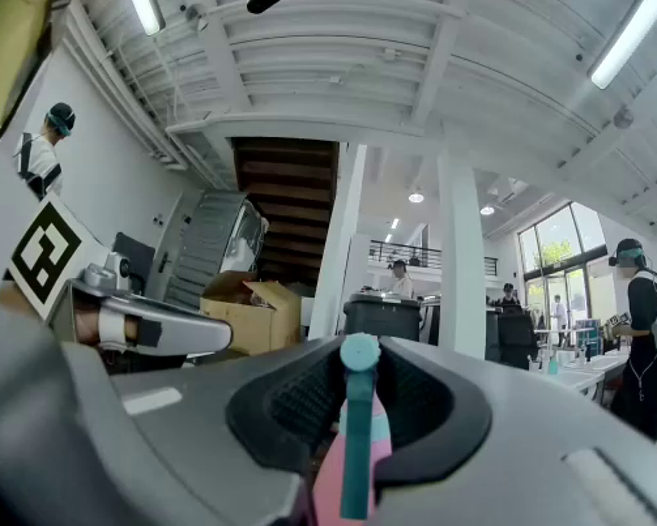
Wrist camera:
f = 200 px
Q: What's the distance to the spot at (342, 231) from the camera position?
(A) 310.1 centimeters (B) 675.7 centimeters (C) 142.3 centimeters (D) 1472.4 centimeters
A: C
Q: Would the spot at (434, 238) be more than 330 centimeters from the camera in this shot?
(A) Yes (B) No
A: A
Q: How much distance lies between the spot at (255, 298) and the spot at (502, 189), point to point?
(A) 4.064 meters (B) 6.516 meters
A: B
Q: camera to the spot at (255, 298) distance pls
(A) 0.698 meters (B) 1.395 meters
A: B
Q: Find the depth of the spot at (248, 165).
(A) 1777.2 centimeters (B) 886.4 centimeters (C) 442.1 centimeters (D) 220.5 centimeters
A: D
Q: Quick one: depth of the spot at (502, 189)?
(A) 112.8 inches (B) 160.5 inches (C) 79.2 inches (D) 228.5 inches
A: B
